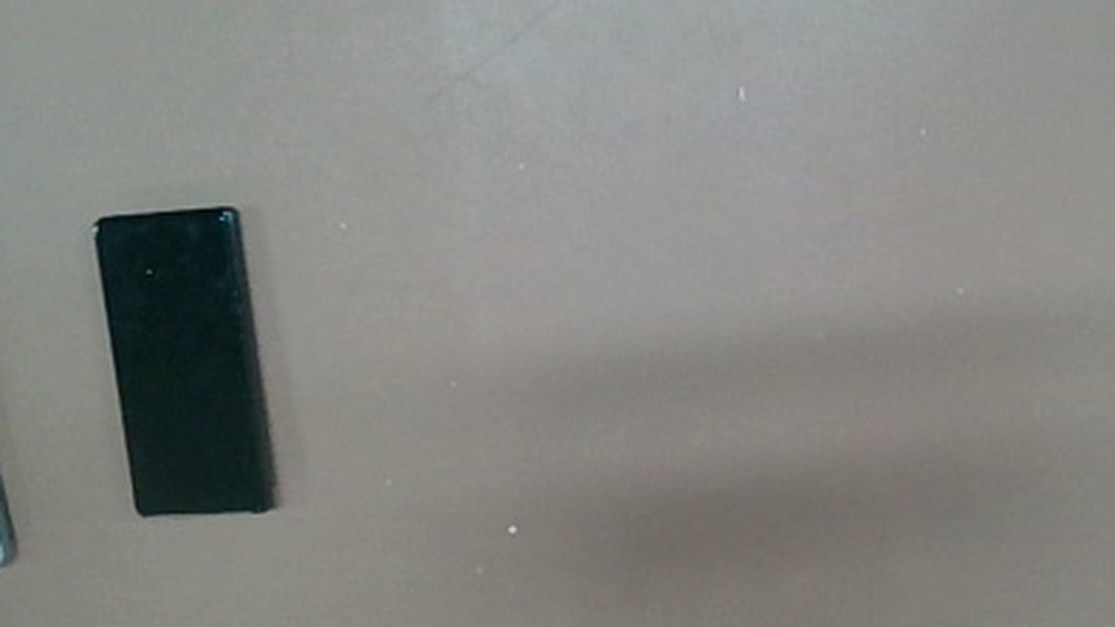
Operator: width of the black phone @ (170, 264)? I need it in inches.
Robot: ~2.9 in
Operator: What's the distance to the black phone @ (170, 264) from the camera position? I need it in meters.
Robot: ~0.544 m
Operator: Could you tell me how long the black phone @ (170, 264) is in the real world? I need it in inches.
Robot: ~6.1 in
